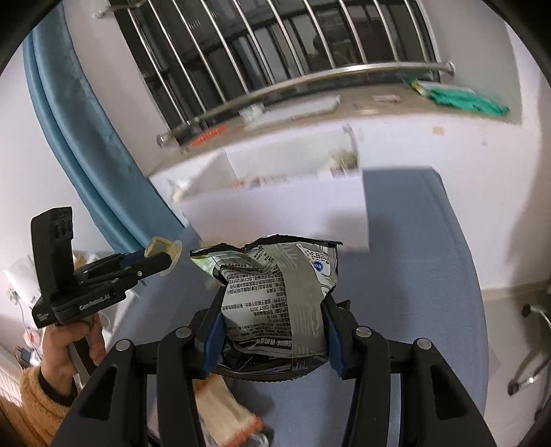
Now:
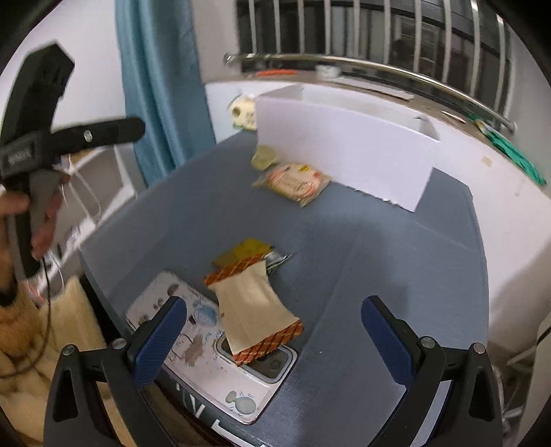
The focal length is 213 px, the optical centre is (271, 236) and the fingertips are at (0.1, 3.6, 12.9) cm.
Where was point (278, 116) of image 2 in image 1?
[203, 212]
